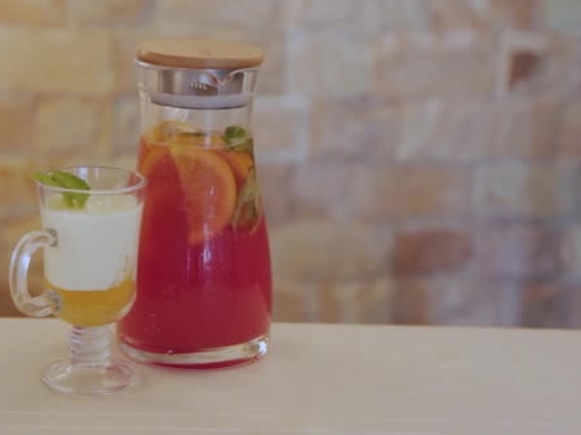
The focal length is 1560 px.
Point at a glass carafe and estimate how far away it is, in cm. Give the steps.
Pixel: (200, 211)
Edge pixels: (197, 41), (200, 366)
Span in the image = √((200 − 197)² + (366 − 41)²) = 325 px
Actual span ≈ 23.2 cm
Distance from the camera = focal length × actual span ÷ span in the image = 1560 × 23.2 ÷ 325 = 111.4 cm
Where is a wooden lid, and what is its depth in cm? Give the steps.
Pixel: (200, 54)
Edge pixels: (137, 51), (262, 56)
Span in the image = √((262 − 137)² + (56 − 51)²) = 125 px
Actual span ≈ 8.8 cm
Distance from the camera = focal length × actual span ÷ span in the image = 1560 × 8.8 ÷ 125 = 109.8 cm
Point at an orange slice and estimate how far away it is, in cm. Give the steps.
Pixel: (205, 190)
Edge pixels: (197, 148), (214, 235)
Span in the image = √((214 − 197)² + (235 − 148)²) = 89 px
Actual span ≈ 6.2 cm
Distance from the camera = focal length × actual span ÷ span in the image = 1560 × 6.2 ÷ 89 = 108.7 cm
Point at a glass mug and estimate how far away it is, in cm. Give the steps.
Pixel: (85, 274)
Edge pixels: (78, 392), (91, 167)
Span in the image = √((91 − 78)² + (392 − 167)²) = 225 px
Actual span ≈ 15.4 cm
Distance from the camera = focal length × actual span ÷ span in the image = 1560 × 15.4 ÷ 225 = 106.8 cm
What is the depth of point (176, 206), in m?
1.106
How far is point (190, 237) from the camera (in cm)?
110.6
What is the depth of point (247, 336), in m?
1.138
